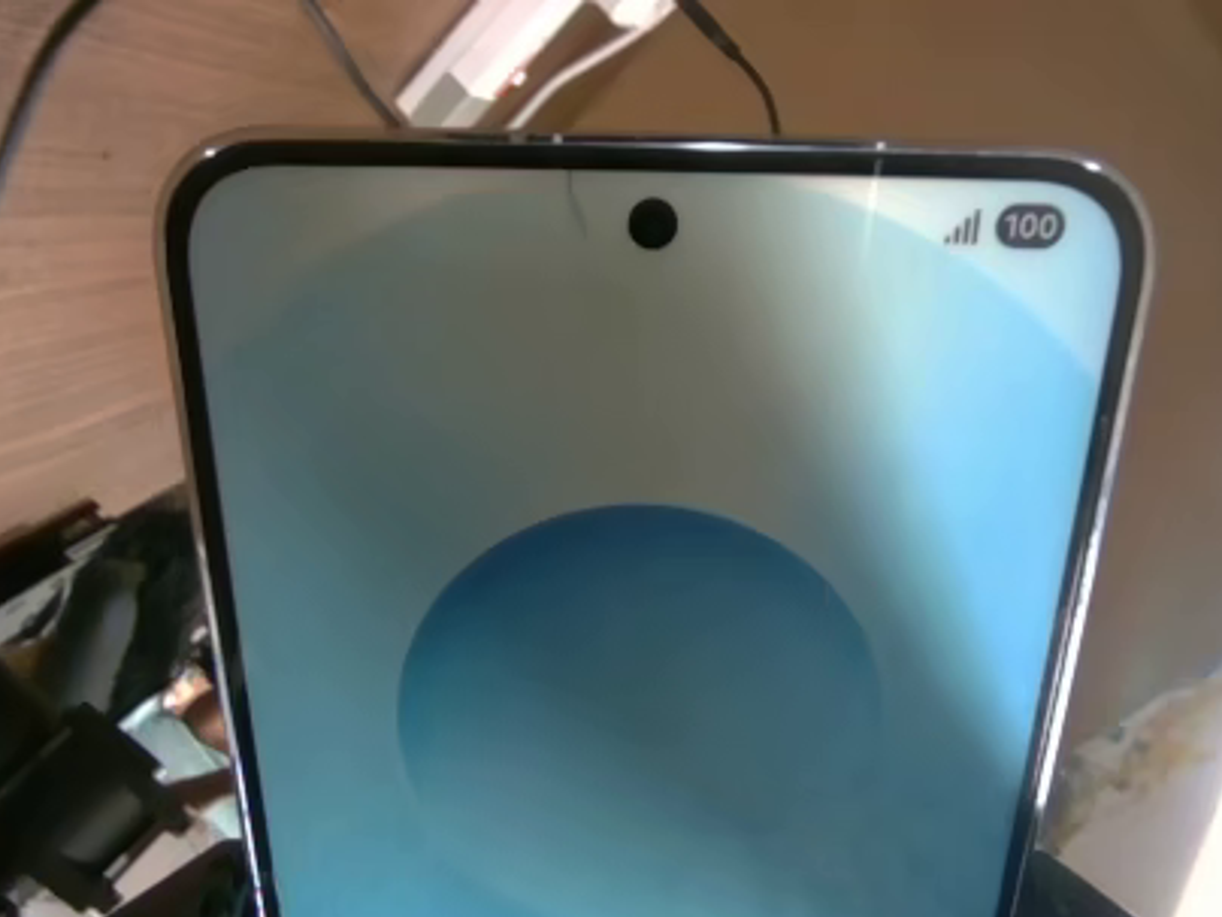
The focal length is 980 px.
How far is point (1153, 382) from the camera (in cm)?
83.3
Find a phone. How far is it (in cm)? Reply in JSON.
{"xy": [651, 407], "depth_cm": 7.4}
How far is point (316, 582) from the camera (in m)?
0.08
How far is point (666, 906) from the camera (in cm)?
9.0
